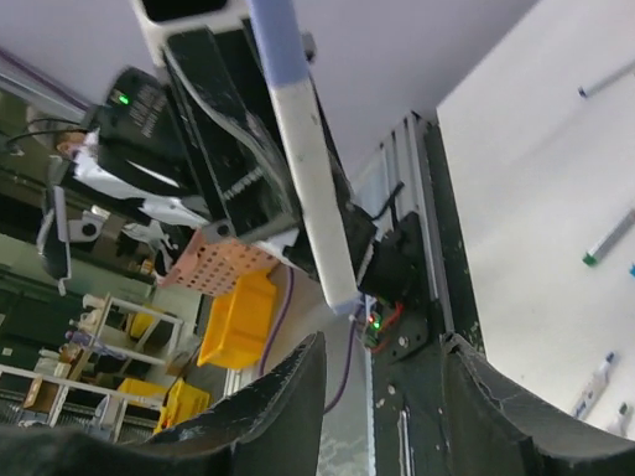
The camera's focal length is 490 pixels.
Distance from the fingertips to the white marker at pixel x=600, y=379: 252 millimetres.
